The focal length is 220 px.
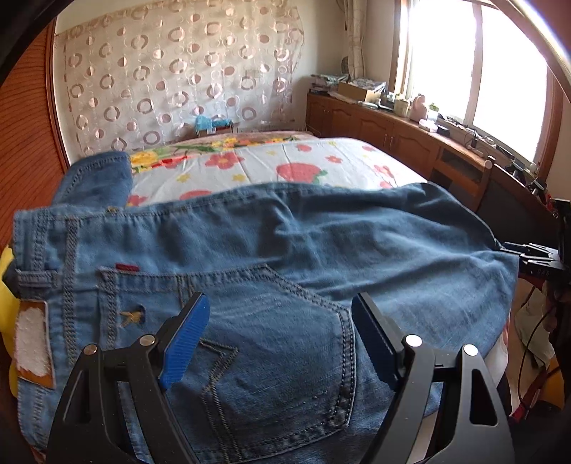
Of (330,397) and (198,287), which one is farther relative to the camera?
(198,287)

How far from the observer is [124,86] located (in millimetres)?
1151

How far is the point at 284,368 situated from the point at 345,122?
76.31 inches

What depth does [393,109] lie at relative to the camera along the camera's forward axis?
140.6cm

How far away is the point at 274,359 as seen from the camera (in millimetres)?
121

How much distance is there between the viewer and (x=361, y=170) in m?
0.380

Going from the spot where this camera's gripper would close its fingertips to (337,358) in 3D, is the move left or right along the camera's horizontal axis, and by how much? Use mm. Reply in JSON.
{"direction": "right", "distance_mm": 35}

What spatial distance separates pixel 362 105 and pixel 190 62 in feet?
4.830

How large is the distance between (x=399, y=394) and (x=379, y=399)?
2.79 inches

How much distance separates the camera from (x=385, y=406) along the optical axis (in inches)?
3.56

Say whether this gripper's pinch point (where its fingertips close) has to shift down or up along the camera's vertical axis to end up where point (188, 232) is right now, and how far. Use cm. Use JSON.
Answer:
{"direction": "up", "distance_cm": 4.1}

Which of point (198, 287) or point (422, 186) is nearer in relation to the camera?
point (198, 287)

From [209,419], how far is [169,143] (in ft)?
6.953

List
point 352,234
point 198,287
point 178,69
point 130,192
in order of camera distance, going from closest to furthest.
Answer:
point 198,287 → point 352,234 → point 130,192 → point 178,69

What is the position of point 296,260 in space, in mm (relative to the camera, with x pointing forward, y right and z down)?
(180, 13, 18)

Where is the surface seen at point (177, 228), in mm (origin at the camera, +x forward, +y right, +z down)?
(187, -94, -10)

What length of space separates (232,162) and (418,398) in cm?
38.8

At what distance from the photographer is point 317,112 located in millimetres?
1884

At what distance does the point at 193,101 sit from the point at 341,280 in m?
2.037

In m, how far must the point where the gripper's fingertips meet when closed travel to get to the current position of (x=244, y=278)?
0.045

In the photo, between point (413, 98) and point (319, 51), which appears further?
point (319, 51)

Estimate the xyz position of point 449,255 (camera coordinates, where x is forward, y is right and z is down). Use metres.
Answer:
(0.178, 0.173, 0.017)

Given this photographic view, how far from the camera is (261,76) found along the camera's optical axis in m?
1.615

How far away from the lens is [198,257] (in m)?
0.174

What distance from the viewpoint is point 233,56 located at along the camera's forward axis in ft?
4.620

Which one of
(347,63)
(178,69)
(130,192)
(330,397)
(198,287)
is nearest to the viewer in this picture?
(330,397)

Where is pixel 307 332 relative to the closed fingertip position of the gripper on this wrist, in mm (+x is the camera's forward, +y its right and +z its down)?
(3, 18, 25)
